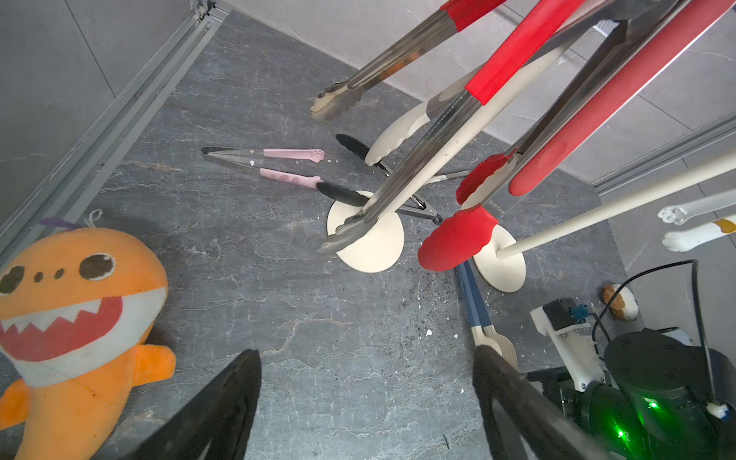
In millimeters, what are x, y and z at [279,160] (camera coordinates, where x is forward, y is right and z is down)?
(430, -147, -93)

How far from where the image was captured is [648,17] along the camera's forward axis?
0.12 metres

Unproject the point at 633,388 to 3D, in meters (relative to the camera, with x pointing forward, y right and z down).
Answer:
(0.218, 0.227, 0.135)

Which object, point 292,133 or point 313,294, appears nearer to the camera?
point 313,294

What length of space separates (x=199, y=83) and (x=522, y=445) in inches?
22.06

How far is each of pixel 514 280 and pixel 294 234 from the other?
43.3 cm

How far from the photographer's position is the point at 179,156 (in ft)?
1.23

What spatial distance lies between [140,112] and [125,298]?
0.976 feet

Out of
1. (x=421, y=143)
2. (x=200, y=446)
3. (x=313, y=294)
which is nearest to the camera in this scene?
(x=200, y=446)

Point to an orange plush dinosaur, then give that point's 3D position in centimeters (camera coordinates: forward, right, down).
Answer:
(75, 318), at (20.5, -23.3, 7.4)

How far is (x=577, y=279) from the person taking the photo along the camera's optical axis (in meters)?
0.59

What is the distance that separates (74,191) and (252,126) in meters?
0.24

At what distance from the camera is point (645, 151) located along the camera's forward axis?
72.9cm

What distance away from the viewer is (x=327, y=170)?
0.46m

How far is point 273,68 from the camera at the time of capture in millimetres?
509

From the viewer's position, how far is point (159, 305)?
0.25 meters

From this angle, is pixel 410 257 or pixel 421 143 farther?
pixel 410 257

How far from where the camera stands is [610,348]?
0.24 meters
